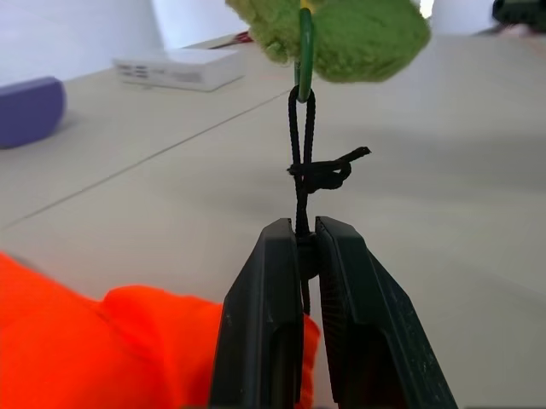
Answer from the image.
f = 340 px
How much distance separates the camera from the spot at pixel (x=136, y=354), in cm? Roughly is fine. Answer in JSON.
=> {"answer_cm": 12}
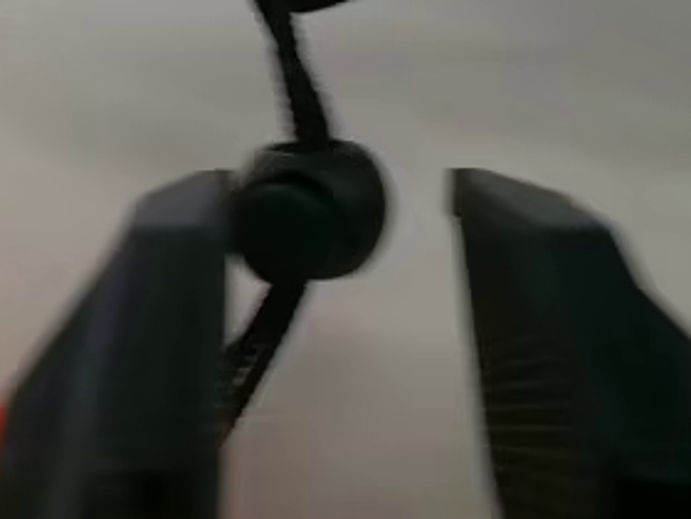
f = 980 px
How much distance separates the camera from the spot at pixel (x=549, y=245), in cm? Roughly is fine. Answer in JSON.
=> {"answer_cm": 8}
